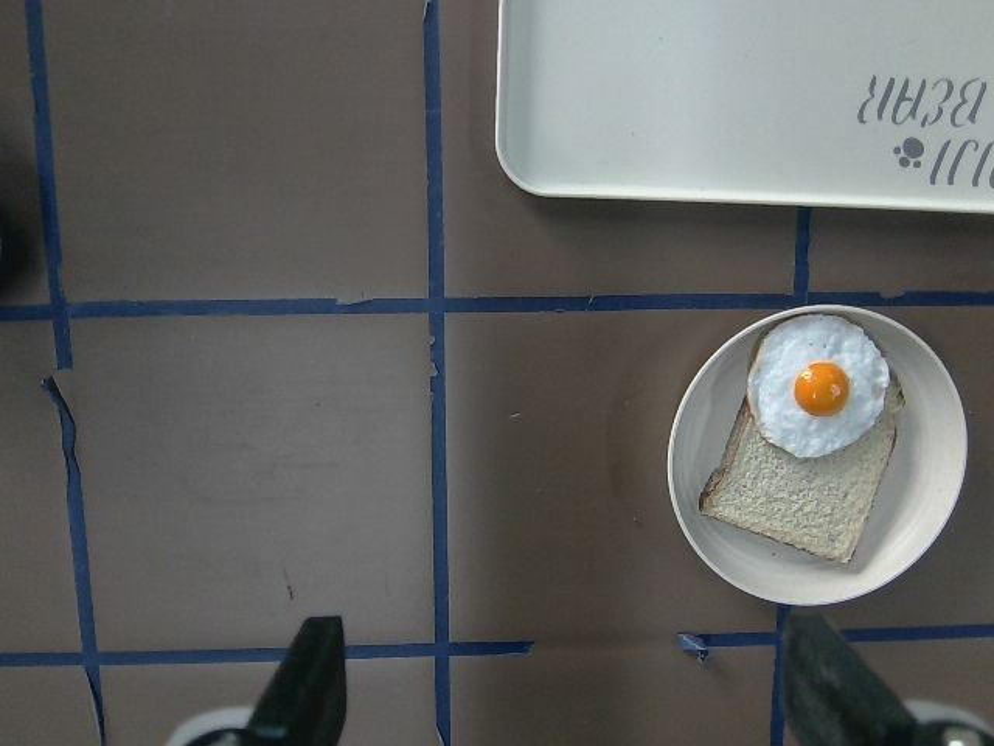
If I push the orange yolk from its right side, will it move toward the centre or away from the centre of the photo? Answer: toward the centre
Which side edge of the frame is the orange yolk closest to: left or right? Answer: right
